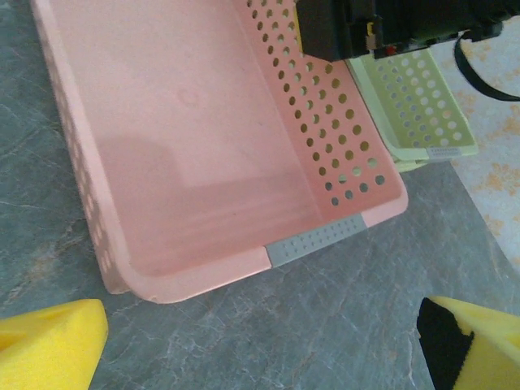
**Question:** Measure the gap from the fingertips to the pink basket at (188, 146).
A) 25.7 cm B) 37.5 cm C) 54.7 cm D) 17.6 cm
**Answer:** D

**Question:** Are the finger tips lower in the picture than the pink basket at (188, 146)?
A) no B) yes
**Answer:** B

